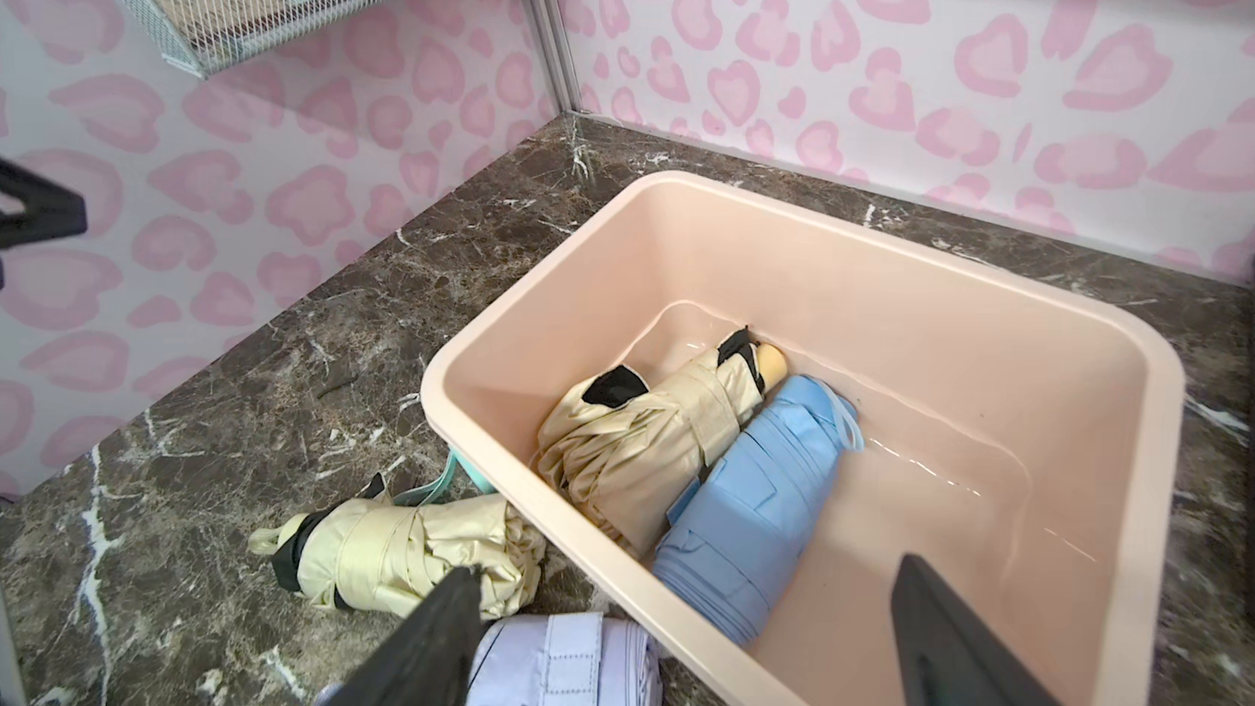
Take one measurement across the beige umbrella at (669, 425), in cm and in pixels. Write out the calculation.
Physical span ≈ 9.0 cm
Endpoints: (601, 374), (716, 461)
Span in pixels = sqrt((716 - 601)^2 + (461 - 374)^2) = 144 px
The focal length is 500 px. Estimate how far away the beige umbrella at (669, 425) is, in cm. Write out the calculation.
Depth = focal length * physical span / span in pixels = 500 * 9.0 / 144 = 31.2 cm
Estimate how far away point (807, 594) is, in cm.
29.2
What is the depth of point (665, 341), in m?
0.393
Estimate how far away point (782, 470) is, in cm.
30.0
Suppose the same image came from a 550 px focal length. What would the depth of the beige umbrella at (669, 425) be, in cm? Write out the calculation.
Depth = focal length * physical span / span in pixels = 550 * 9.0 / 144 = 34.4 cm
